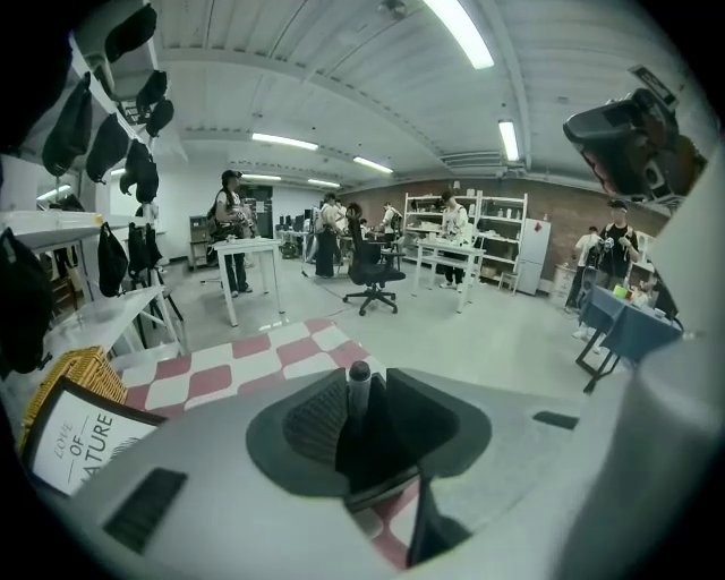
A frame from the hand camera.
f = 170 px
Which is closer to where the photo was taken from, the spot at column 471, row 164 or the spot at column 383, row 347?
spot at column 383, row 347

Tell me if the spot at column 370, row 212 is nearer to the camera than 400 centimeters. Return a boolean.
false

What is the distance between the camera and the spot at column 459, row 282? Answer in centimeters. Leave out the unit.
282

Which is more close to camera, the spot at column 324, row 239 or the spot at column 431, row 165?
spot at column 324, row 239

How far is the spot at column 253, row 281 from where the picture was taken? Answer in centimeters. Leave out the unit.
257

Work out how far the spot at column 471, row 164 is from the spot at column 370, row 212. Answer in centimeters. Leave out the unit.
344

